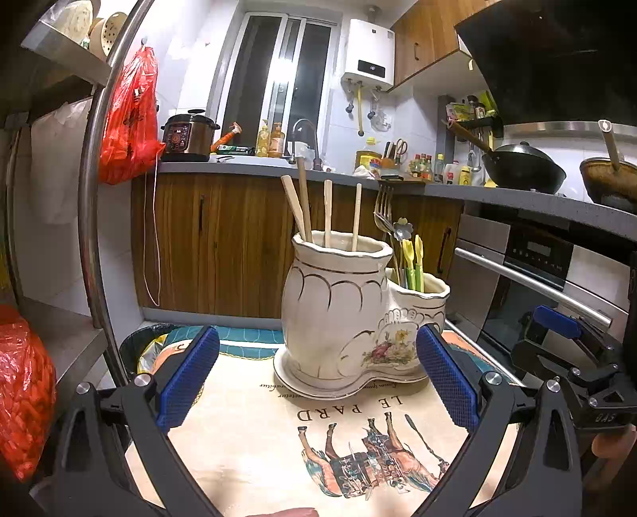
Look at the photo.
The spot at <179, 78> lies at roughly 997 millimetres from the camera.
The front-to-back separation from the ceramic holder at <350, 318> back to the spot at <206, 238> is 813 millimetres.
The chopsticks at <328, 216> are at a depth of 241 millimetres.
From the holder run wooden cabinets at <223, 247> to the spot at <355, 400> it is 936 millimetres.
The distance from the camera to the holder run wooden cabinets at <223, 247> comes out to 1018 millimetres.
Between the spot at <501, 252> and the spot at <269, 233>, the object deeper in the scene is the spot at <269, 233>.
